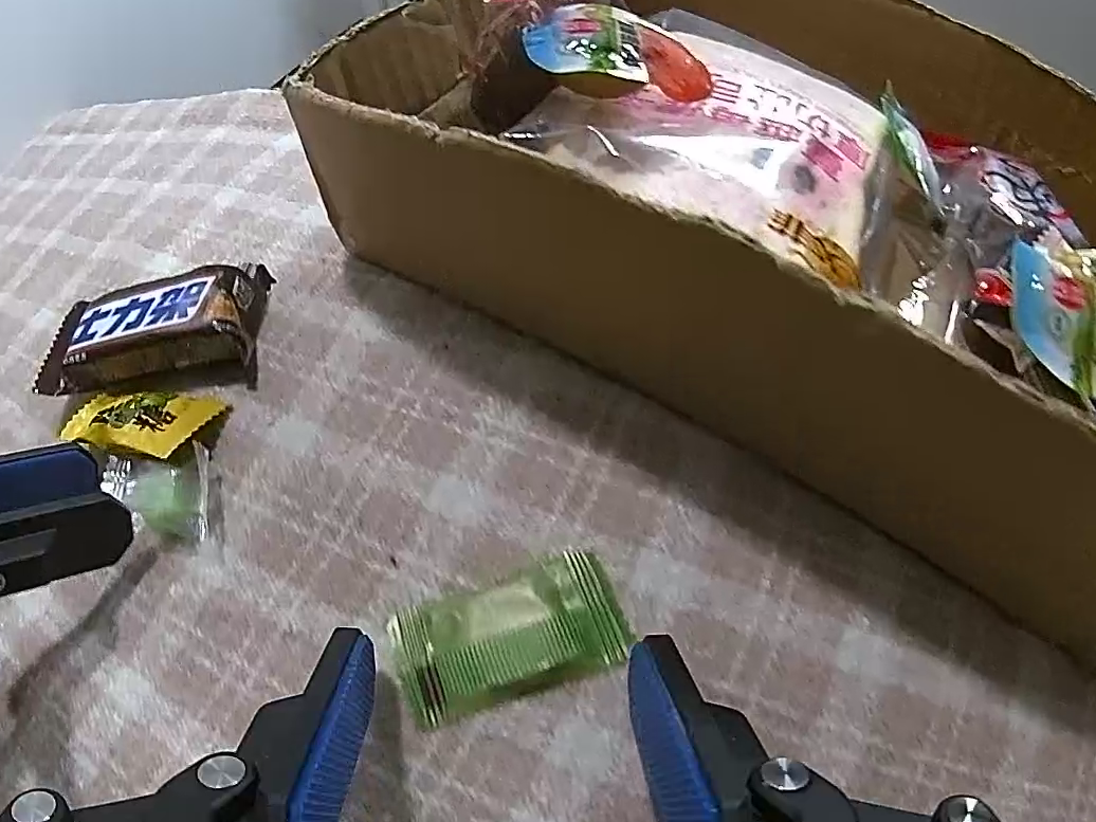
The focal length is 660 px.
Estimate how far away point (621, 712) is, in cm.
12.0
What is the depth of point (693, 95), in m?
0.137
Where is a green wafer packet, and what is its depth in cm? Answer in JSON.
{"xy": [552, 623], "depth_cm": 12.7}
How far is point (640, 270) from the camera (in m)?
0.111
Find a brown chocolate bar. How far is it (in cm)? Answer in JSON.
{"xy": [200, 317], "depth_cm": 16.3}
